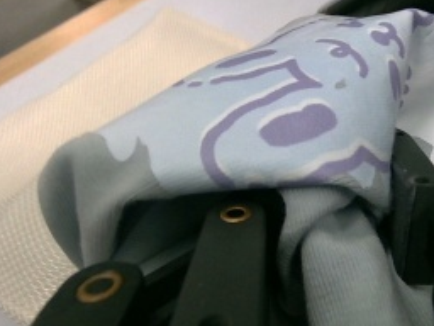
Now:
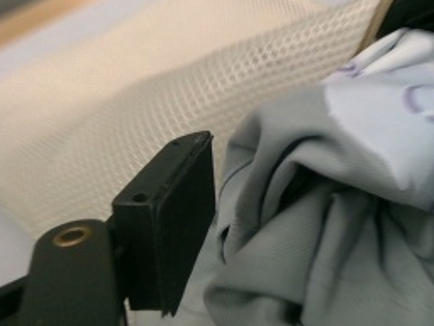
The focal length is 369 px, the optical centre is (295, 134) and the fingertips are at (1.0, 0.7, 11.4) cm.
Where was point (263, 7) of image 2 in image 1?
[204, 52]
